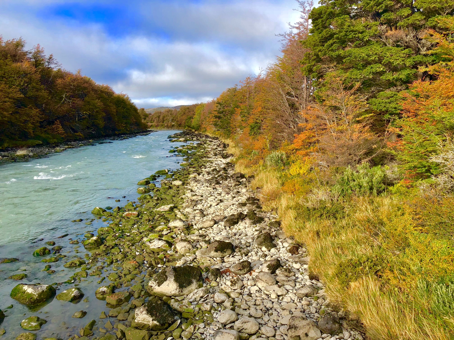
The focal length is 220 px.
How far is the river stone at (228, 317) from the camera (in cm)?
421.9
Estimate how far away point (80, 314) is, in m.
4.50
